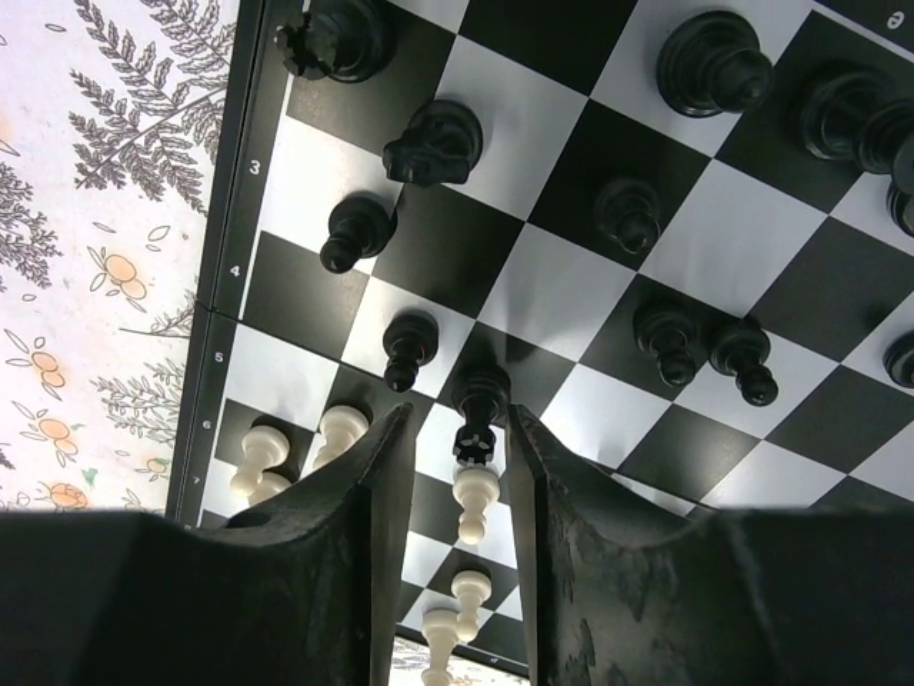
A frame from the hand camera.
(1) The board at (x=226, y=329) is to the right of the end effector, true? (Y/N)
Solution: N
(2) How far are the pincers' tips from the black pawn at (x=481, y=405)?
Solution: 0.013 m
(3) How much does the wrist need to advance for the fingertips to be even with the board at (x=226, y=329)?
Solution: 0.033 m
